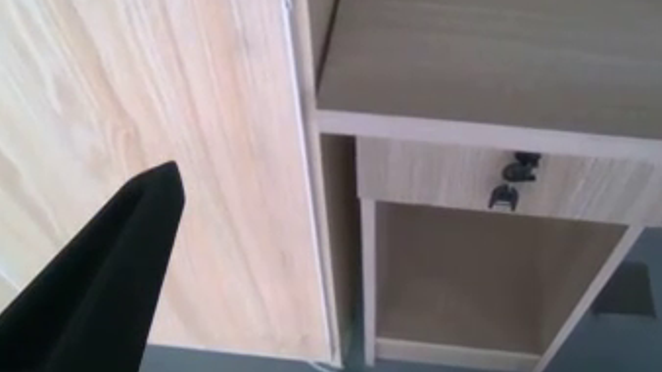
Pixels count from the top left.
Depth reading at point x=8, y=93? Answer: ~550 mm
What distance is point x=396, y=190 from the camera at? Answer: ~598 mm
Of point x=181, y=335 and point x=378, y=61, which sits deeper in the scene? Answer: Point x=181, y=335
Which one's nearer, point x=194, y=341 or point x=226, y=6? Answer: Point x=226, y=6
